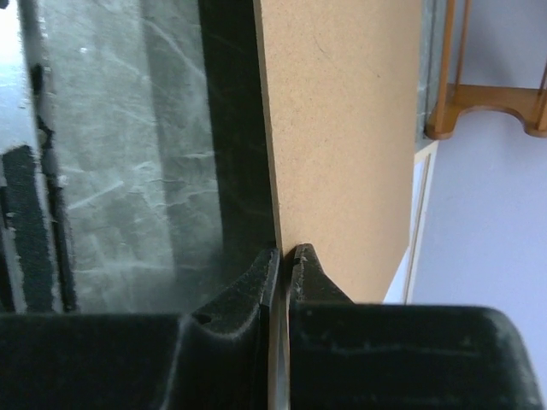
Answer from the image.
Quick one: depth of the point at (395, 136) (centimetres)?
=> approximately 29.8 cm
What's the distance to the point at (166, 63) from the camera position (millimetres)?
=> approximately 118 mm
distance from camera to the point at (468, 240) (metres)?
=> approximately 0.705 m
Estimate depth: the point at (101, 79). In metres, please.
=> approximately 0.101 m
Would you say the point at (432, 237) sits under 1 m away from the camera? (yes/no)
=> yes
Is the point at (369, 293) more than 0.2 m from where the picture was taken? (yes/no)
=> yes
